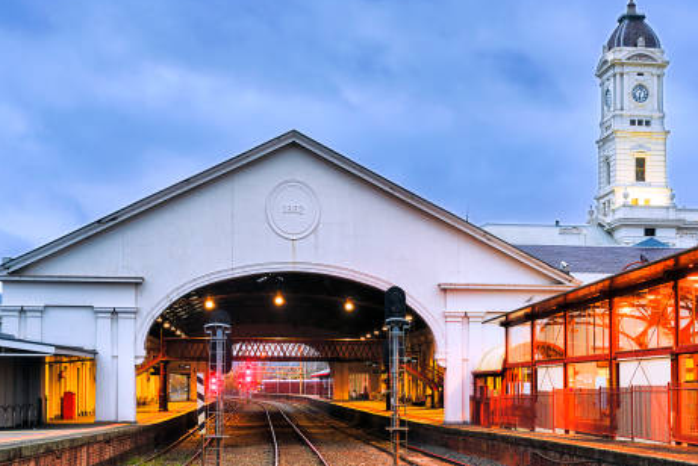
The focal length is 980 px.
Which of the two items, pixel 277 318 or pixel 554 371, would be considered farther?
pixel 277 318

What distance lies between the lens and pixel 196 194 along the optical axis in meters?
30.6

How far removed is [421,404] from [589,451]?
37663mm

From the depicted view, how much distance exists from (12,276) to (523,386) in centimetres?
1540

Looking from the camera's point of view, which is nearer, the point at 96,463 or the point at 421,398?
the point at 96,463

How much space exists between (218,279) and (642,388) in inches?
599

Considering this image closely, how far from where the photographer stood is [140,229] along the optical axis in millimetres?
30314

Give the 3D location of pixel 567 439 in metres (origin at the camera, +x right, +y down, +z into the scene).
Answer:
(4.37, 4.14, 19.72)

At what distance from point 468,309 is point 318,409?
4233 centimetres

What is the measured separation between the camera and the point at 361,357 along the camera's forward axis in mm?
53396

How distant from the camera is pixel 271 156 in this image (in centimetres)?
3078

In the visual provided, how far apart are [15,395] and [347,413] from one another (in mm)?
26397

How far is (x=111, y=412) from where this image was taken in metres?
29.4

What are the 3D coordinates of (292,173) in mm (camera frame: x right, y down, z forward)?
(-1759, -1876, 30874)

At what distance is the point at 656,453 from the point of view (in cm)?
1501

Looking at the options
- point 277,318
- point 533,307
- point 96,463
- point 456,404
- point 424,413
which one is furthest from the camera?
point 277,318

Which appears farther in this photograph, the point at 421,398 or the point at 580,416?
the point at 421,398

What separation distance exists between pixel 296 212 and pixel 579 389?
38.4 feet

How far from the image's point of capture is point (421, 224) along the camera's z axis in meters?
31.5

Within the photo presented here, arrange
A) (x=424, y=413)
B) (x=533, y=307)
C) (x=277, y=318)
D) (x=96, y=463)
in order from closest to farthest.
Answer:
(x=96, y=463)
(x=533, y=307)
(x=424, y=413)
(x=277, y=318)

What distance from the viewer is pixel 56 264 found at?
29.8 meters

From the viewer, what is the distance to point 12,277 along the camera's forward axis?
29484 millimetres

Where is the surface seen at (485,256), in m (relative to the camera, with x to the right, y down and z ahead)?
(4.38, 0.76, 31.70)
